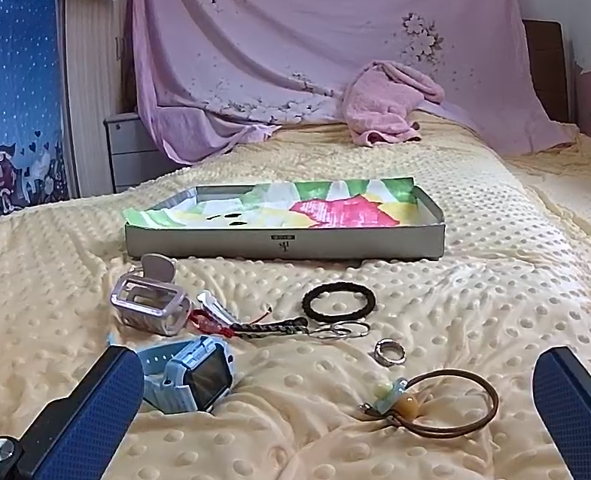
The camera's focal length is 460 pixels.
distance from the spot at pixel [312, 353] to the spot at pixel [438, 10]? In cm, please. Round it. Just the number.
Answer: 187
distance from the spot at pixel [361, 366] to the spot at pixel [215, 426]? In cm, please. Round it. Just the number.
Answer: 10
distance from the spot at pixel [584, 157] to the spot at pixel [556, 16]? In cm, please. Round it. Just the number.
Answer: 85
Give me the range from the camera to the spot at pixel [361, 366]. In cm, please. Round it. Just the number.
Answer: 28
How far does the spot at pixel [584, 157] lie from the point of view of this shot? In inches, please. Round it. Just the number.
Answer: 49
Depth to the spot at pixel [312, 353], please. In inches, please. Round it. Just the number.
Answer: 11
